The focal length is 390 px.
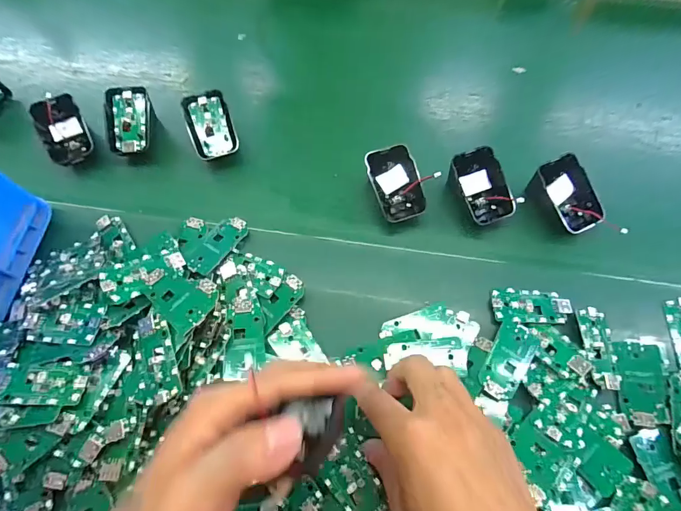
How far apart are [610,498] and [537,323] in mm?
128

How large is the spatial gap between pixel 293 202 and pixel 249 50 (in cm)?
30.8

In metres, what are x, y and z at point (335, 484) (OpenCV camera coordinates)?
(-0.003, 0.161, 0.276)

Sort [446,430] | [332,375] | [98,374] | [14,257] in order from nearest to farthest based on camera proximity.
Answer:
[332,375] → [446,430] → [98,374] → [14,257]

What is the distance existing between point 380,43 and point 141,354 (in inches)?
25.87

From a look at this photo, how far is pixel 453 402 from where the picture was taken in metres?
0.242

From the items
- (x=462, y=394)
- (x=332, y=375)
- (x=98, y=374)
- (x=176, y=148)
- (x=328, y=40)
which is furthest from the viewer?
(x=328, y=40)

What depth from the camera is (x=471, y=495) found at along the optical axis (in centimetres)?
19.9

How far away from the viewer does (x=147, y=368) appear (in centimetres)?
29.0

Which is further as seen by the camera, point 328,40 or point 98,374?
point 328,40

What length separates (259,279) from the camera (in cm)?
34.3

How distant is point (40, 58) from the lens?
47.8 cm

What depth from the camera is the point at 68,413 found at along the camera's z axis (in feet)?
0.888

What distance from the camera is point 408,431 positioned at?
8.79 inches

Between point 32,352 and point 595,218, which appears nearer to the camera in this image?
point 32,352

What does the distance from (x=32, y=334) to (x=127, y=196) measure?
19.3 centimetres

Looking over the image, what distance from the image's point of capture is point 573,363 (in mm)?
308

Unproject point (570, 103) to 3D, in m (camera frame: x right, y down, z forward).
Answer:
(0.471, -0.311, 0.806)

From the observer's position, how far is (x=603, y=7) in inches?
23.65

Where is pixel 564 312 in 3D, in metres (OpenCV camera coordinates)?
(0.188, 0.048, 0.329)

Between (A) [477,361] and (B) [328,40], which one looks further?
(B) [328,40]

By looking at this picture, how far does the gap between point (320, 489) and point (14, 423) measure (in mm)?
212

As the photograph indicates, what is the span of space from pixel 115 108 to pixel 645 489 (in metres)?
0.563
